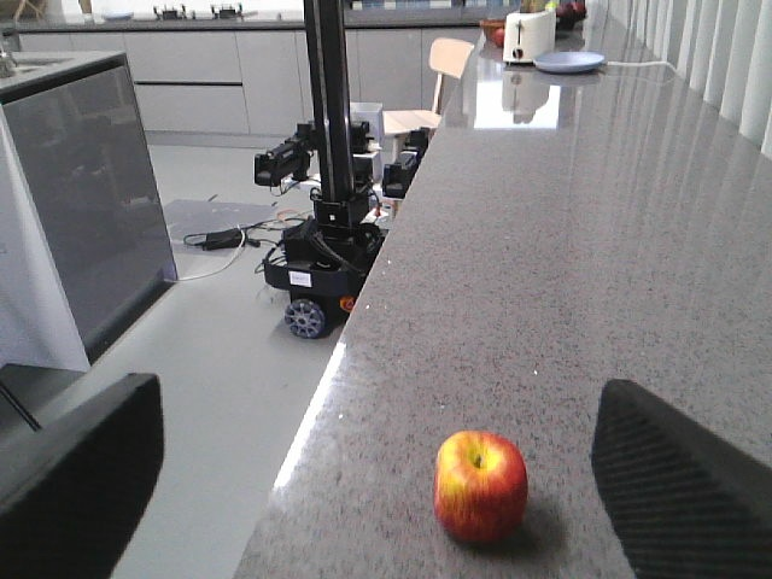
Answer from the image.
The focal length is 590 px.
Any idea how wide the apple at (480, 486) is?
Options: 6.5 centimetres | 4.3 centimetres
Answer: 6.5 centimetres
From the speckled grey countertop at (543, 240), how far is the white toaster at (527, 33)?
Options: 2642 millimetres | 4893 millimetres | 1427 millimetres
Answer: 1427 millimetres
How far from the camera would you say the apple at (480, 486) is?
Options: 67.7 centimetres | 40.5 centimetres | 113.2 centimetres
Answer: 40.5 centimetres
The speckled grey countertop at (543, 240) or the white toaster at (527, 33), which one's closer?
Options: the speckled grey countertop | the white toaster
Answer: the speckled grey countertop
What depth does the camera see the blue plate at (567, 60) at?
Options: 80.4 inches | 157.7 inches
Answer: 80.4 inches
